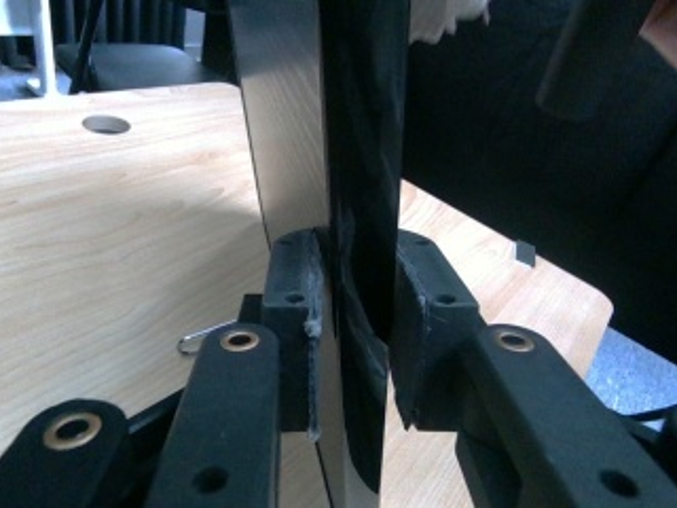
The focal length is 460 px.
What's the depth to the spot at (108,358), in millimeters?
Somewhere near 261 mm.
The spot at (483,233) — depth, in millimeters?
The depth is 518 mm.
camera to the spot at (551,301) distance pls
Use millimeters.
About 446 mm.
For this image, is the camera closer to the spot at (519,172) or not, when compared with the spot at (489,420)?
no
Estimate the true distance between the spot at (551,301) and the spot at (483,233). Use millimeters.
I get 107 mm.
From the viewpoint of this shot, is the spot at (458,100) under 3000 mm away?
yes
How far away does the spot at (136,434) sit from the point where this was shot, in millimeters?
Approximately 63 mm.
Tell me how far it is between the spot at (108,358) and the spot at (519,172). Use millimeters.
1165 mm
